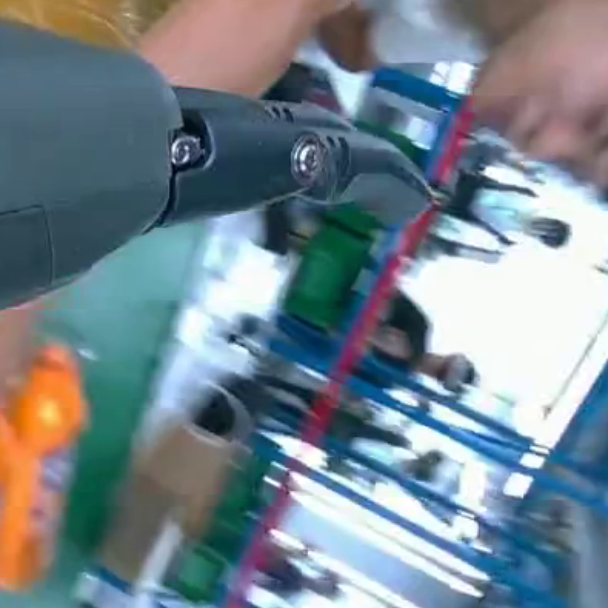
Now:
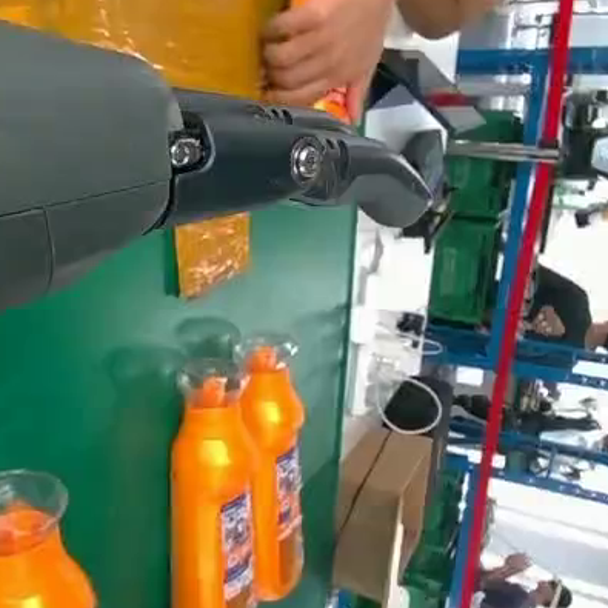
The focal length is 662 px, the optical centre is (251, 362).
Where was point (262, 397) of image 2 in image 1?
[40, 395]
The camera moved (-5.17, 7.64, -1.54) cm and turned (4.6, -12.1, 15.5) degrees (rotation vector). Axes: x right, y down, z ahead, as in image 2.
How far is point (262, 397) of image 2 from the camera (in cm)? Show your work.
In image 1: (40, 395)
Lens distortion: small
Corrected for the turn = (40, 395) rotated by (-4.6, 12.1, -15.5) degrees = (206, 481)
Shift in y = 481 - 397 = 84 px
Pixels from centre = 481 - 362 = 119 px
Depth = (focal length * move down - pixels from centre * move ahead) / shift = (662 * 7.64 - 119 * (-1.54)) / 84 = (5057.68 - (-183.26)) / 84 = 5240.94 / 84 = 62.4 cm
